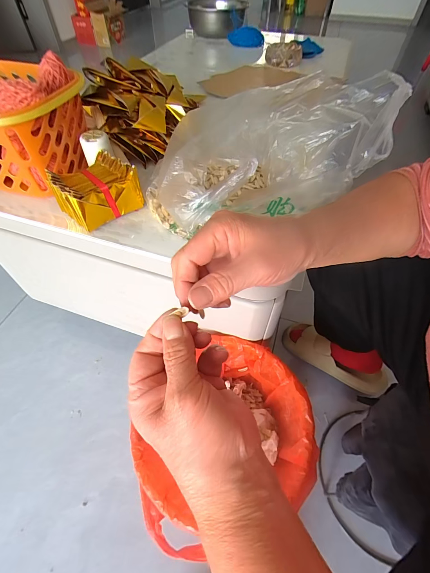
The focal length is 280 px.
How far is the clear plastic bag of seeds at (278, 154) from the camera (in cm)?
41.8
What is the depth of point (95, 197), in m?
0.42
